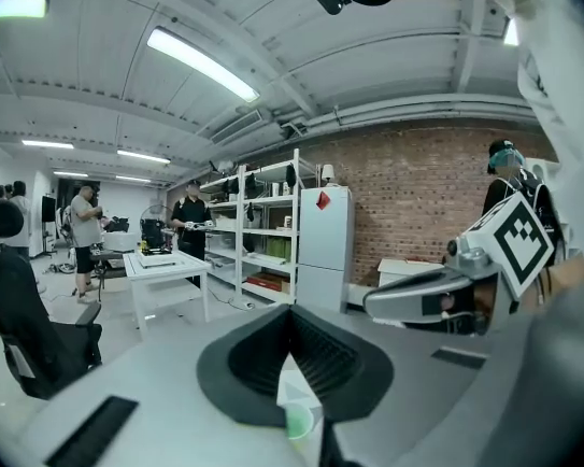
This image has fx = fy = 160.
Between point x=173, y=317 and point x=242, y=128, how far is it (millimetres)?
2774 millimetres

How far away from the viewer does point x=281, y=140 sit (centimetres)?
247.7 centimetres

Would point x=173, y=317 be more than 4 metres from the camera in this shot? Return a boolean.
false

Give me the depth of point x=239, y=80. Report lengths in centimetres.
112.7 centimetres

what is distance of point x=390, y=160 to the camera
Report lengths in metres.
1.747 metres

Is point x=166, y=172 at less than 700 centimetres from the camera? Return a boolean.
true

